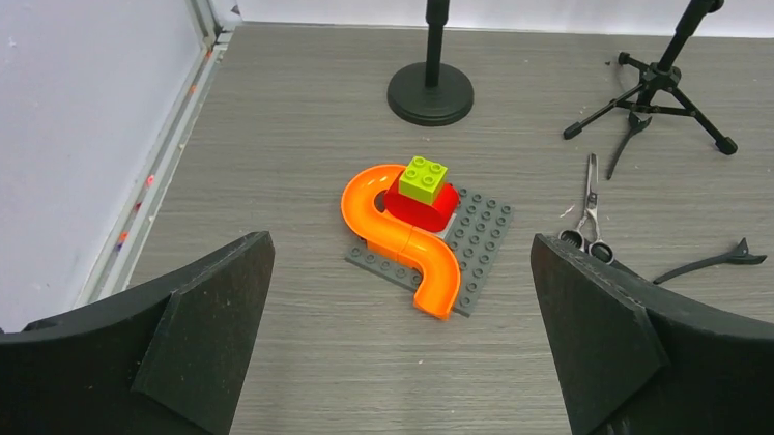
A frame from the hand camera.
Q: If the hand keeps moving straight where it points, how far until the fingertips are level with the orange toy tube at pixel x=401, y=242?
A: The approach depth from the fingertips to the orange toy tube at pixel x=401, y=242 is about 14.3 centimetres.
